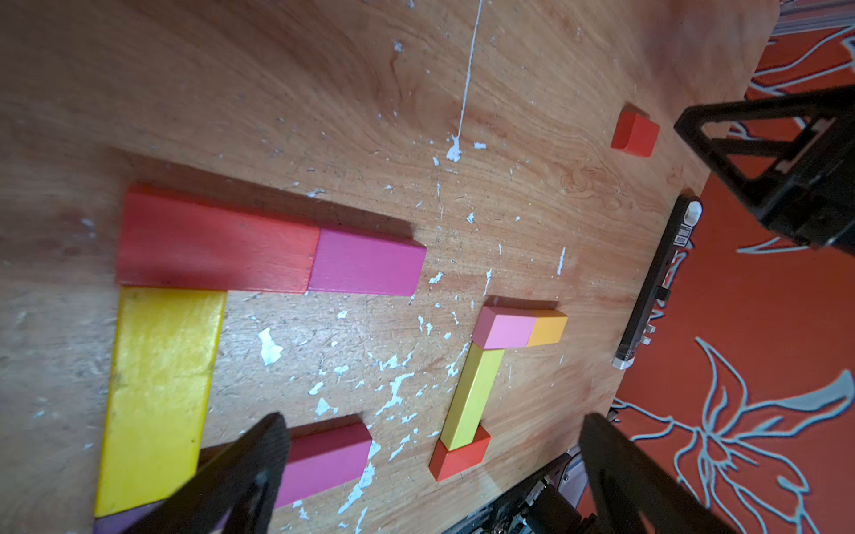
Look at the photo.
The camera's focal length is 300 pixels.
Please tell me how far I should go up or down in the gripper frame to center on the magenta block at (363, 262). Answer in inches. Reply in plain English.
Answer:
For the arm to point straight at the magenta block at (363, 262), its up/down shift in the tool frame is 0.8 in up.
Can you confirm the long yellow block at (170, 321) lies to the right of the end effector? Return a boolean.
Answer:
False
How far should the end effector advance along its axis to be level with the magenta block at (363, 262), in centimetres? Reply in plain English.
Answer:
Moving straight along its axis, the tool tip reaches the level of the magenta block at (363, 262) after 6.7 cm.
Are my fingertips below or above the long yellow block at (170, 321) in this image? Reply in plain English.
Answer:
In the image, the fingertips are below the long yellow block at (170, 321).
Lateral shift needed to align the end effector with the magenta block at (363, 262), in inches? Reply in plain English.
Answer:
The TCP must translate sideways to align with the magenta block at (363, 262), by 1.3 in left.
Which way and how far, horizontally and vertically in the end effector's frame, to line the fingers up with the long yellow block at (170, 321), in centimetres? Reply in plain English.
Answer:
To line the gripper up with the long yellow block at (170, 321) in its own frame, it should move 9.4 cm left and 2.0 cm up.
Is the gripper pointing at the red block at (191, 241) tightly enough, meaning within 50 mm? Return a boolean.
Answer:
False
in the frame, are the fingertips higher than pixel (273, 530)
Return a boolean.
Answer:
True.
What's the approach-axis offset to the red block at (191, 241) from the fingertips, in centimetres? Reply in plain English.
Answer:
Measured along the approach axis, the fingertips are short of the red block at (191, 241) by 3.3 cm.
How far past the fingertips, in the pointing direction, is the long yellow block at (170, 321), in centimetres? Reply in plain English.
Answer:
The gripper's remaining advance to be level with the long yellow block at (170, 321) is 2.4 cm.
